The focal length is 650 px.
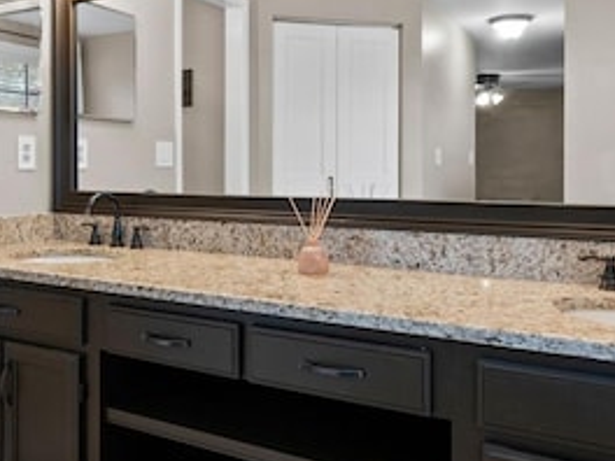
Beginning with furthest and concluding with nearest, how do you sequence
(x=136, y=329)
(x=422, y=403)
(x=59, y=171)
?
1. (x=59, y=171)
2. (x=136, y=329)
3. (x=422, y=403)

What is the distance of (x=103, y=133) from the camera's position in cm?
252

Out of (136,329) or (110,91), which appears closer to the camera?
(136,329)

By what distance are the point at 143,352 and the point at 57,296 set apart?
33cm

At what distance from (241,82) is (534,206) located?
1.04 meters

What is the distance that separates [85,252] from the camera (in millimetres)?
2383

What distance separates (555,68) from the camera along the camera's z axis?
1.85 metres

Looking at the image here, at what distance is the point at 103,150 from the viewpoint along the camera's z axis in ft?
8.26

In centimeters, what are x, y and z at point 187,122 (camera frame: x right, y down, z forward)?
(-46, -41, 238)

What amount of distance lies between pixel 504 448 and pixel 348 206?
946 millimetres

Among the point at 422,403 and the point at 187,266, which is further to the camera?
the point at 187,266

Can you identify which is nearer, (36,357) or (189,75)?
(36,357)

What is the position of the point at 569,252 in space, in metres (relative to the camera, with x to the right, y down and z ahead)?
(0.68, 0.05, 1.82)

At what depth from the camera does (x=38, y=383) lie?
1.91 meters

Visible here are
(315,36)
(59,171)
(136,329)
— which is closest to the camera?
(136,329)

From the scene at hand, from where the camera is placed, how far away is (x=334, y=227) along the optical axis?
212cm

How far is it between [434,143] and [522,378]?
2.88 ft

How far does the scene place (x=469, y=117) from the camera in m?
1.95

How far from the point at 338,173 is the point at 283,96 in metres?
0.33

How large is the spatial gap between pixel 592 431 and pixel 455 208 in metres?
0.82

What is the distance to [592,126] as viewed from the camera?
182 centimetres

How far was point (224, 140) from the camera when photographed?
231 centimetres

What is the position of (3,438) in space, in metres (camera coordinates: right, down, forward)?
(-0.95, 0.64, 2.01)
